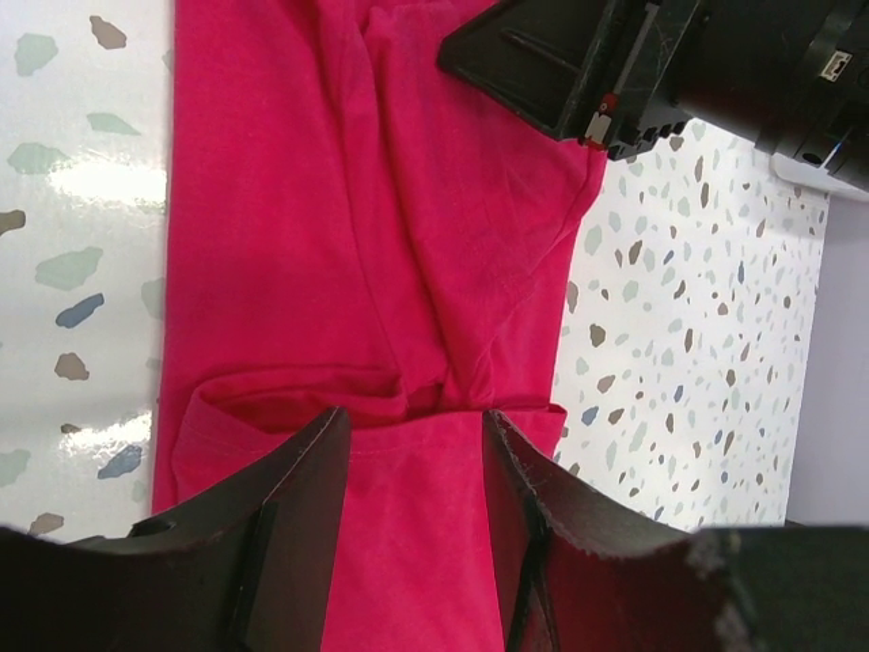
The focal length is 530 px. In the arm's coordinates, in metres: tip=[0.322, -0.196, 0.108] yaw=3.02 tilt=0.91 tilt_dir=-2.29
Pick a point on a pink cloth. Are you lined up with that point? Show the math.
Pink cloth: at (372, 224)
Spot straight below the gripper: (290, 364)
Error right in the picture ≈ 0.038 m
Error up in the picture ≈ 0.059 m
Picture right, in the arm's axes = (cos(yaw), sin(yaw)) = (cos(3.02), sin(3.02)) = (-0.993, 0.121)
Picture up, in the arm's axes = (-sin(yaw), cos(yaw)) = (-0.121, -0.993)
Move = error right × picture right + error up × picture up = 0.038 × (-0.993, 0.121) + 0.059 × (-0.121, -0.993) = (-0.045, -0.054) m
Target = tip + move = (0.322, -0.196) + (-0.045, -0.054) = (0.277, -0.250) m
Distance to move = √((-0.045)² + (-0.054)²) = 0.070 m
Lined up (within 0.02 m)? 0.070 ≥ 0.02, so no
